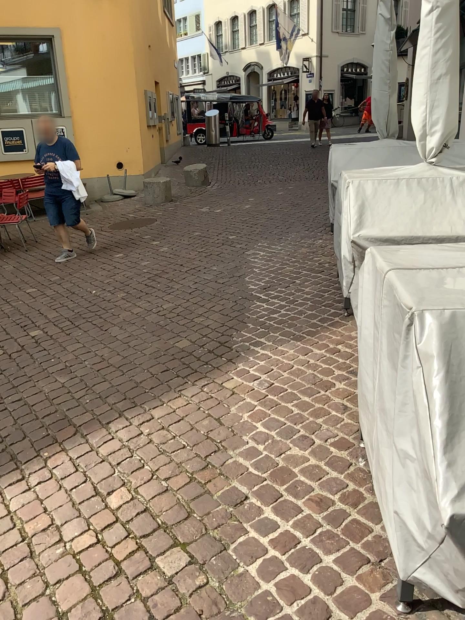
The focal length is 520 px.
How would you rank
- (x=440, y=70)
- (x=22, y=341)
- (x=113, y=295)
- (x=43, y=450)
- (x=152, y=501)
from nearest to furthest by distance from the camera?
(x=152, y=501) → (x=43, y=450) → (x=440, y=70) → (x=22, y=341) → (x=113, y=295)

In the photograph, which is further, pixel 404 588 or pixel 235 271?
pixel 235 271

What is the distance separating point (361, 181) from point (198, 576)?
8.67 feet

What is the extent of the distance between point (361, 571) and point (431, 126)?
115 inches

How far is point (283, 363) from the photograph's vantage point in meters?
3.09

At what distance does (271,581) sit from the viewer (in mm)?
1662

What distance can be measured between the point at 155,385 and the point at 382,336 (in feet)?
5.62

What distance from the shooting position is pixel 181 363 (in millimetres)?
3271

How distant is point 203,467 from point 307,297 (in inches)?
83.2

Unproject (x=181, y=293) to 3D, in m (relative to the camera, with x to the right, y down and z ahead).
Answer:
(-0.44, -0.09, 4.57)

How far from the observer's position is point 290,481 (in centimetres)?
210

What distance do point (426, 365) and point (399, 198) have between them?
2406 millimetres

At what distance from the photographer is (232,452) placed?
2336 millimetres

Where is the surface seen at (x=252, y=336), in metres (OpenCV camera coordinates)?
(0.14, 0.23, 3.51)

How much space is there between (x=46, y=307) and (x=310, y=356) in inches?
107

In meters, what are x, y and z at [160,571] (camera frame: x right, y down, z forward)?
(-0.24, 0.91, 1.75)

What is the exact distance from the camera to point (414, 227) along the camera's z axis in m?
3.24

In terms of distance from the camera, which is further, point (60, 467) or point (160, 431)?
point (160, 431)

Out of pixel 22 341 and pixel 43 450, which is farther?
pixel 22 341

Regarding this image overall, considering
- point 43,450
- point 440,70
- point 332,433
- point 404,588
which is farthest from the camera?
point 440,70

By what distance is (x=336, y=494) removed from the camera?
78.9 inches

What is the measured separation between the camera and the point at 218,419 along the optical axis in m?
2.62

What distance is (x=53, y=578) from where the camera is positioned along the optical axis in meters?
1.80
